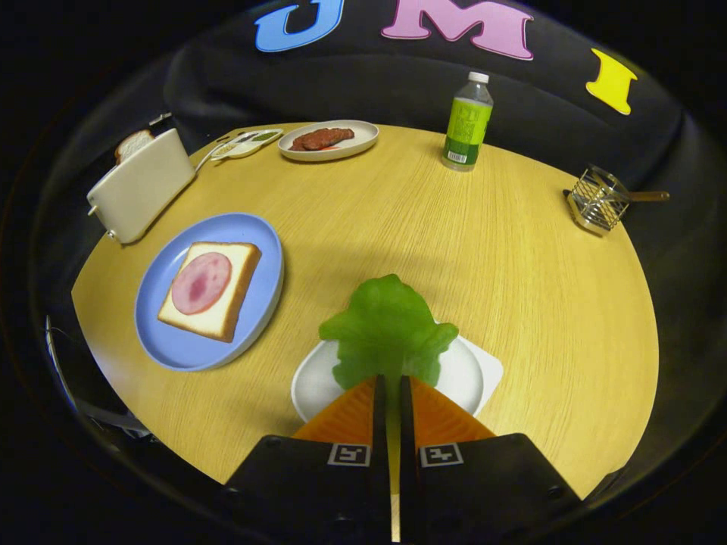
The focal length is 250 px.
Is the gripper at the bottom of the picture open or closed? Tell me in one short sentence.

The gripper looks closed or very nearly closed, with only a narrow gap between its fingers.

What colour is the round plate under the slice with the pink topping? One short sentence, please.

The round plate is blue.

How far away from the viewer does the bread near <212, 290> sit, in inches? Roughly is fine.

8 inches

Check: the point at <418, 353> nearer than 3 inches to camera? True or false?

False

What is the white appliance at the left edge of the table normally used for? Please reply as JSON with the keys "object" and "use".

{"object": "toaster", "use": "toasting slices of bread"}

